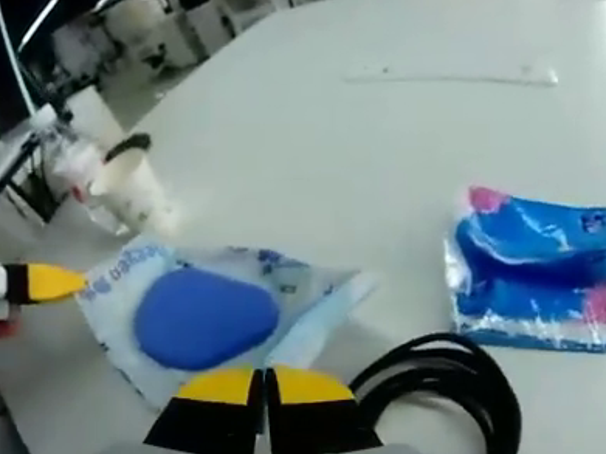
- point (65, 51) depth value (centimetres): 336.4
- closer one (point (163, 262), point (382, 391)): point (382, 391)
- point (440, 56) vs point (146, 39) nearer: point (440, 56)
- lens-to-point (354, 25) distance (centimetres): 59.5
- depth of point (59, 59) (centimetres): 335.4
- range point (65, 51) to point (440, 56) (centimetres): 522.5
